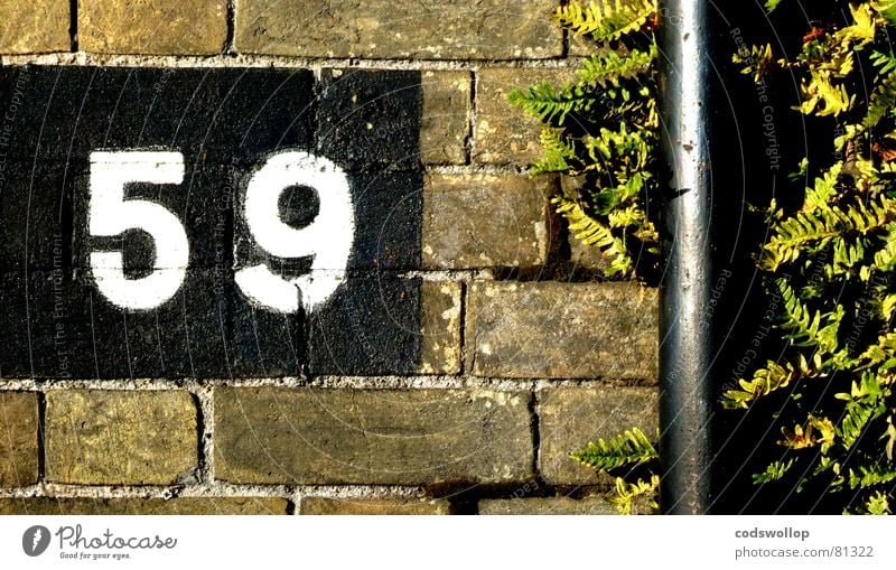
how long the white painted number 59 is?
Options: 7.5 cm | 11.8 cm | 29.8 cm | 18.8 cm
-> 18.8 cm
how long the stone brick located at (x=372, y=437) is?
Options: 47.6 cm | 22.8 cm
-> 22.8 cm
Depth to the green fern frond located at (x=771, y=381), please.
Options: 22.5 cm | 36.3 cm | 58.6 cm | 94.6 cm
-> 94.6 cm
